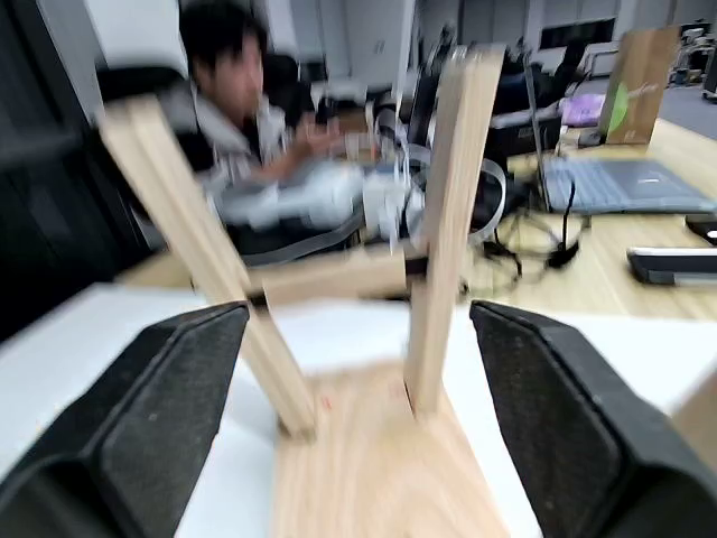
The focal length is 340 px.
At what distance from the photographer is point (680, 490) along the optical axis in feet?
0.14

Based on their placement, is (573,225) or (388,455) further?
(573,225)

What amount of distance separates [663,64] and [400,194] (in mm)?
917

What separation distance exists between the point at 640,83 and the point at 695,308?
0.89m

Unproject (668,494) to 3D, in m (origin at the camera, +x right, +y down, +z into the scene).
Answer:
(0.042, 0.028, 0.045)

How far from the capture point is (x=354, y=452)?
244mm

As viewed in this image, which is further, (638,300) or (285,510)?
(638,300)

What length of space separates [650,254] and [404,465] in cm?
42.4

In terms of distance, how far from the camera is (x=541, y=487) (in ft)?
0.22

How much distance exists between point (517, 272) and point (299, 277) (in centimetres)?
37.2

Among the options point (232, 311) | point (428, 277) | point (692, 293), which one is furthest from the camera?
point (692, 293)

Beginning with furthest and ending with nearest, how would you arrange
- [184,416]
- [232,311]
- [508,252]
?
[508,252], [232,311], [184,416]

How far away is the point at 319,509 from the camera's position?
215 mm

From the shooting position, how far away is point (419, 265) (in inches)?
7.82

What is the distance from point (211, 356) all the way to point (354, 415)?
8.35 inches

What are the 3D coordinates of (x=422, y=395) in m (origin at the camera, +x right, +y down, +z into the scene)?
(0.048, 0.079, 0.252)

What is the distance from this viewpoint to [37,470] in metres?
0.04

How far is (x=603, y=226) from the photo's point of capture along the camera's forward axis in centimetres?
55.0

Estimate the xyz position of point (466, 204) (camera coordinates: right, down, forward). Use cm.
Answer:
(5.7, -4.4, 17.8)

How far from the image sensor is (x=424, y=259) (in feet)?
0.65

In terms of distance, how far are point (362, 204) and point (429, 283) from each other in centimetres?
45.0

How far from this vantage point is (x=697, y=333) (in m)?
0.32

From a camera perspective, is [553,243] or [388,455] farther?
[553,243]
